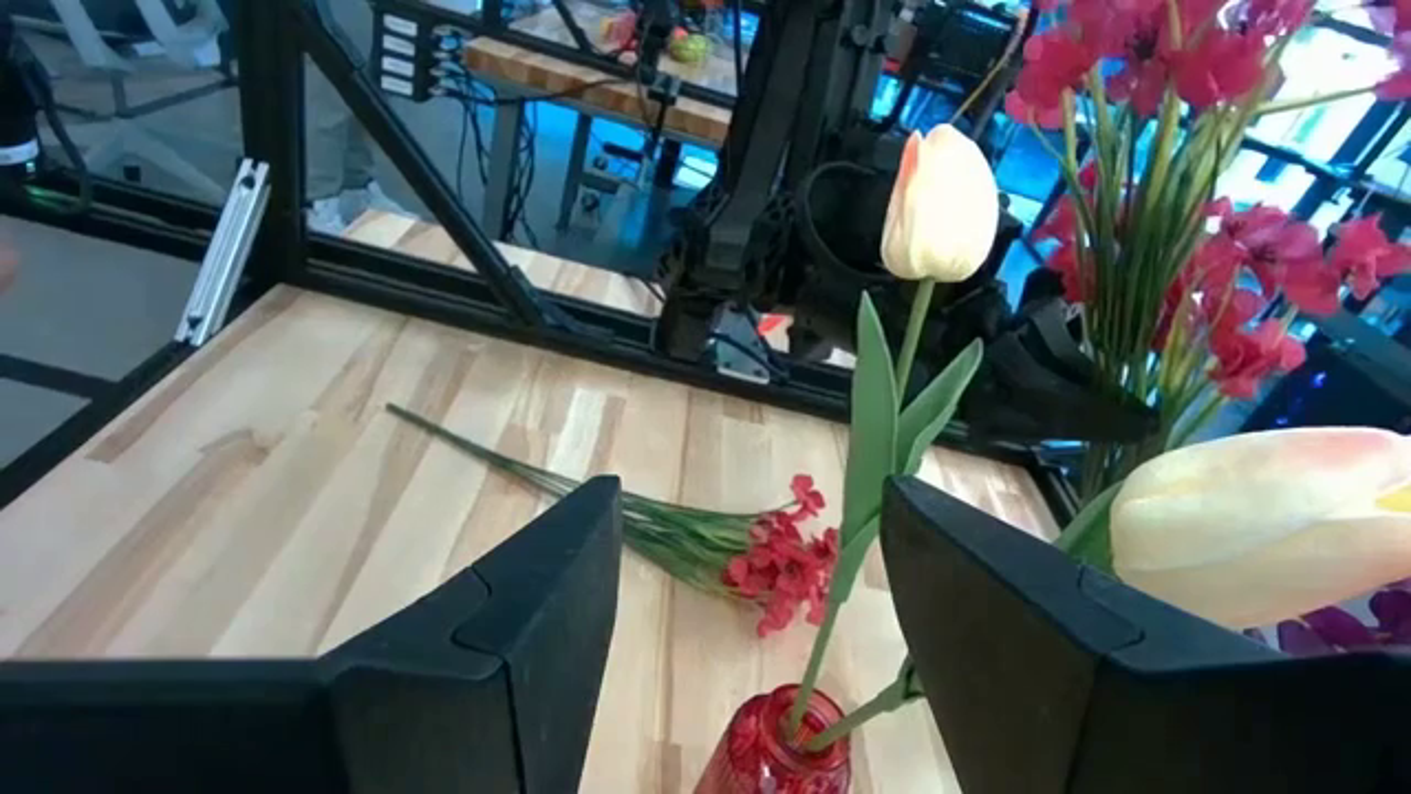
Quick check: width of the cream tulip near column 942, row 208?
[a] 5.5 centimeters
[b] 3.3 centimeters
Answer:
b
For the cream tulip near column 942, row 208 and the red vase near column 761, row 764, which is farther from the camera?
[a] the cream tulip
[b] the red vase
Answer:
b
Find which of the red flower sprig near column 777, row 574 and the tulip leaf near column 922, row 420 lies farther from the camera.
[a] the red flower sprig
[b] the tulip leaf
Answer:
a
